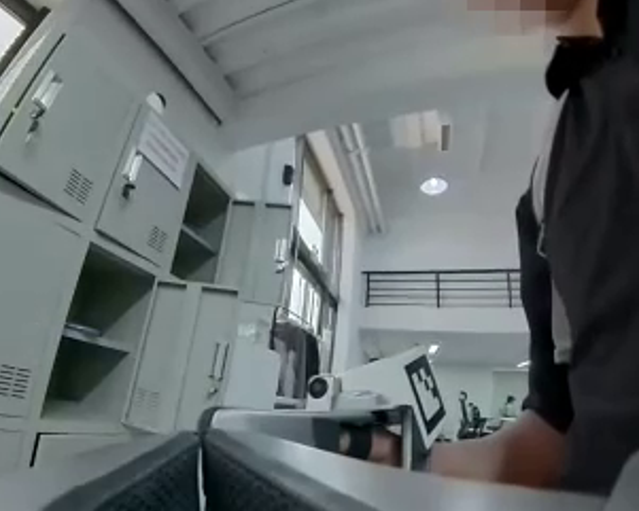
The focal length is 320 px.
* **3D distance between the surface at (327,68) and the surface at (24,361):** 210 centimetres
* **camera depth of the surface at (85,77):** 58 centimetres
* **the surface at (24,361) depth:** 42 centimetres
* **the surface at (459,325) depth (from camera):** 689 centimetres
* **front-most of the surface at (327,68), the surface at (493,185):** the surface at (327,68)
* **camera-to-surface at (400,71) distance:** 174 centimetres
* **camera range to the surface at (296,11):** 155 centimetres
